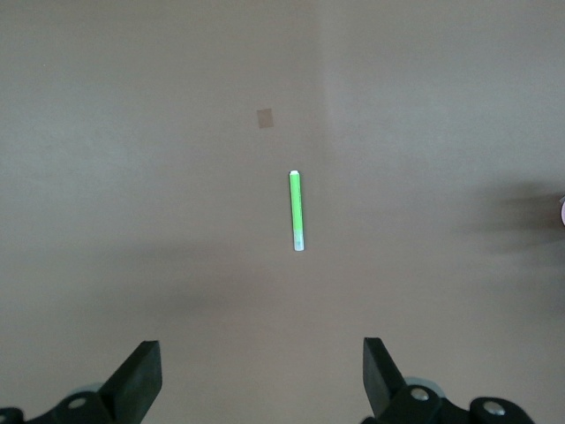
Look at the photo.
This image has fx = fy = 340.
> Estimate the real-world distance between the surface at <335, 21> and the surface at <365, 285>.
43.3 cm
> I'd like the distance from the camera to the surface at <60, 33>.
Close to 54.9 cm.
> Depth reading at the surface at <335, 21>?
It's about 53.9 cm away.
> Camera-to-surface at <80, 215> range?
Around 58.0 cm.
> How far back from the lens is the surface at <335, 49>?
About 54.4 cm from the camera.
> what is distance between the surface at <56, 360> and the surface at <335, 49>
72.1 cm
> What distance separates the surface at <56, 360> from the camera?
Somewhere near 60.8 cm.
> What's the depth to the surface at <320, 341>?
Roughly 59.4 cm from the viewpoint.
